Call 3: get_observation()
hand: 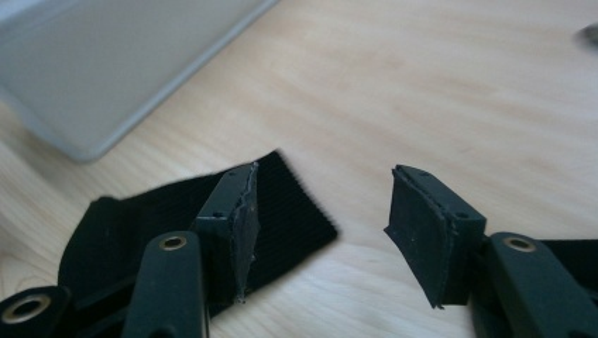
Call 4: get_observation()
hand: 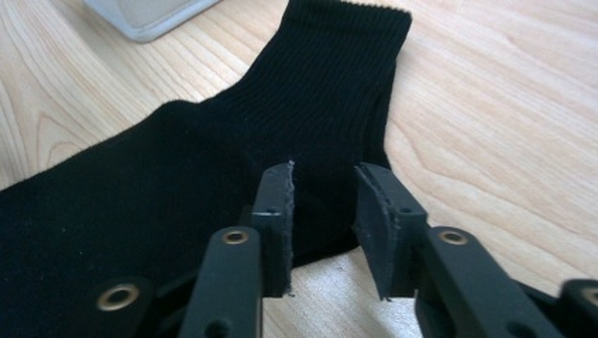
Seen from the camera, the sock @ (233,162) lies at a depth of 0.119 m.
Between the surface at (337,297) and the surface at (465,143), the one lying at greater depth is the surface at (465,143).
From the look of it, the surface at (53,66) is 0.200 m from the camera.
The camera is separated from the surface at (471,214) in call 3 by 0.070 m.
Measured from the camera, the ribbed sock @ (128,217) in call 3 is 0.189 m away.
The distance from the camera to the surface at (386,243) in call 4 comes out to 0.076 m.
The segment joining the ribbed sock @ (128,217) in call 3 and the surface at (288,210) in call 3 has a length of 0.100 m.
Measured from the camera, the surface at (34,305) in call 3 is 0.055 m away.
